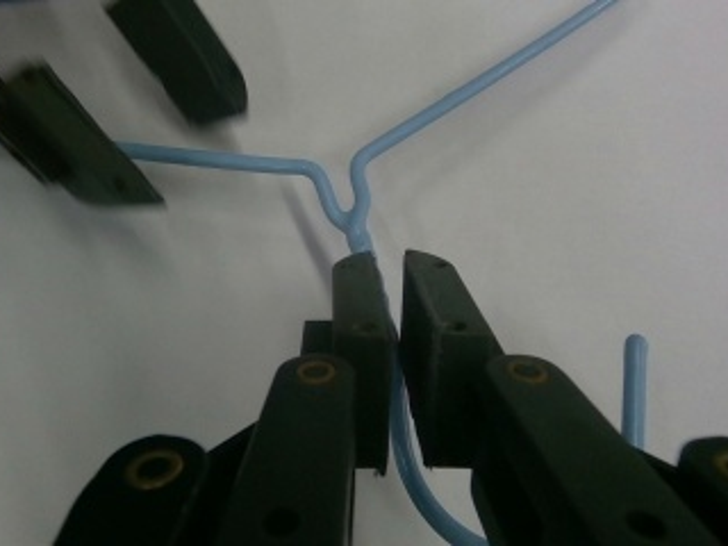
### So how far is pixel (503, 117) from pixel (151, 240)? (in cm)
11.7 cm.

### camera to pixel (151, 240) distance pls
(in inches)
5.5 in.

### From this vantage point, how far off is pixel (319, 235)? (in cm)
14.6 cm.

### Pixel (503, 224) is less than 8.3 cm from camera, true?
No.

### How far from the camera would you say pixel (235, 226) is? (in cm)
14.4 cm.

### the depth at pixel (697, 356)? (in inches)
5.8 in.

